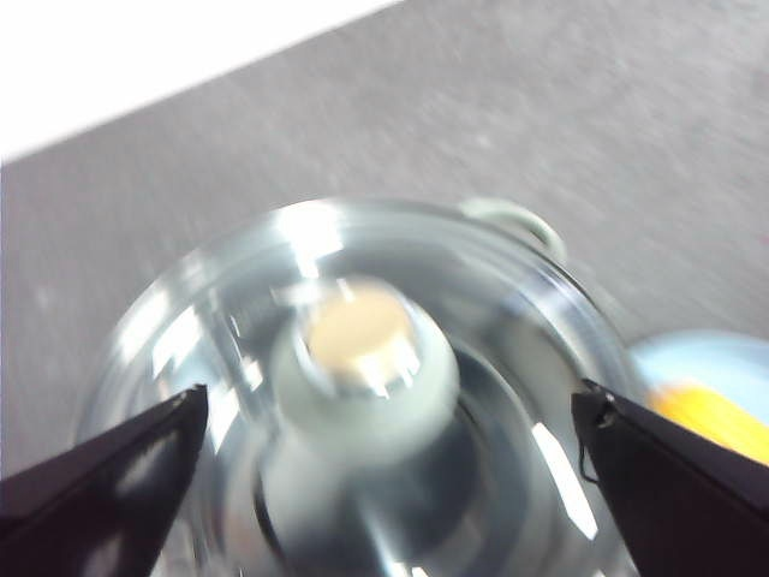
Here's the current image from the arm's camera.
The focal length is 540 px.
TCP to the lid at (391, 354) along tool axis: 56 millimetres
